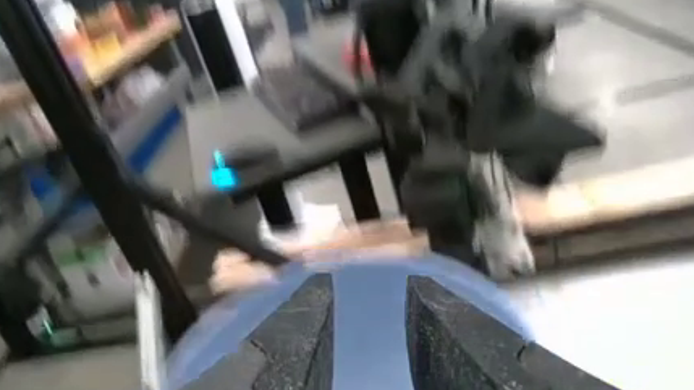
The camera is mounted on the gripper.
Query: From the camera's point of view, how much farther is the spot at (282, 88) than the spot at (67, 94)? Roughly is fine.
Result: ~63 cm
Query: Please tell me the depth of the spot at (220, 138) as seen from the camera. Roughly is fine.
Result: ~104 cm
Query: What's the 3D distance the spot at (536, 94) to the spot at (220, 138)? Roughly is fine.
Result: ~76 cm
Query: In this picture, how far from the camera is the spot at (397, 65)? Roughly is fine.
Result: ~47 cm
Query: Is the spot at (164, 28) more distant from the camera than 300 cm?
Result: no
